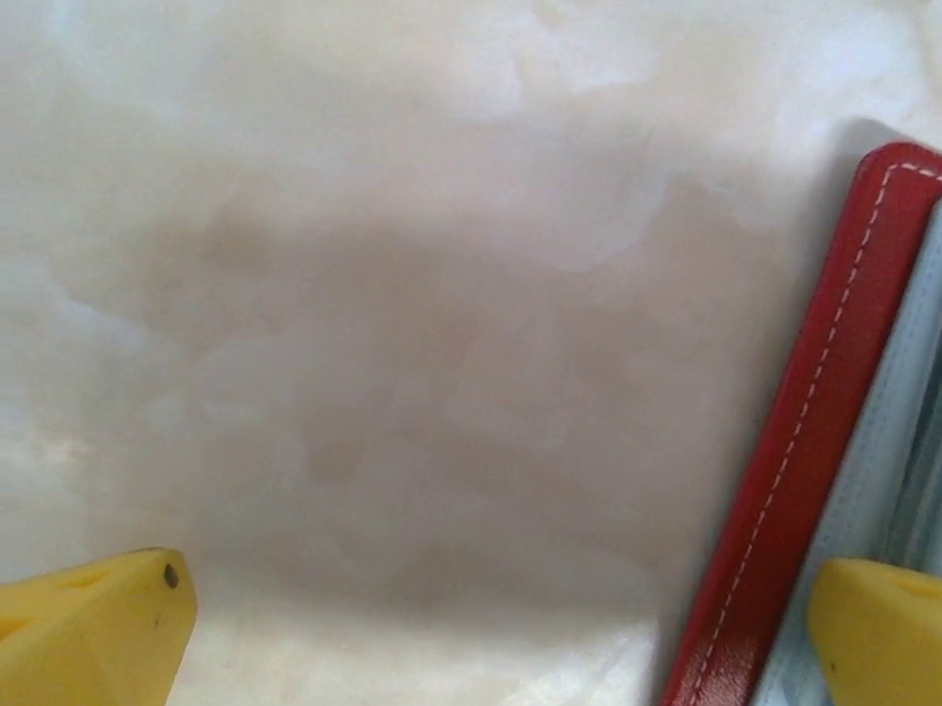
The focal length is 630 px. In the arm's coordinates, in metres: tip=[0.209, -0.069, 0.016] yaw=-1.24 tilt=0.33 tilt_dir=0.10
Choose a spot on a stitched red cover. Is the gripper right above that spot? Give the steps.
Stitched red cover: at (903, 178)
Spot straight below the gripper: (497, 562)
Gap right in the picture ≈ 0.059 m
Gap up in the picture ≈ 0.061 m
Picture right, in the arm's axes = (cos(yaw), sin(yaw)) = (cos(-1.24), sin(-1.24)) = (0.325, -0.946)
Picture up, in the arm's axes = (-sin(yaw), cos(yaw)) = (0.946, 0.325)
Move = gap right · picture right + gap up · picture up = 0.059 · (0.325, -0.946) + 0.061 · (0.946, 0.325) = (0.077, -0.036) m
New position = tip + move = (0.209, -0.069) + (0.077, -0.036) = (0.286, -0.105) m
Length of the move = √(0.077² + (-0.036)²) = 0.085 m
Lined up (within 0.02 m)? 0.085 ≥ 0.02, so no
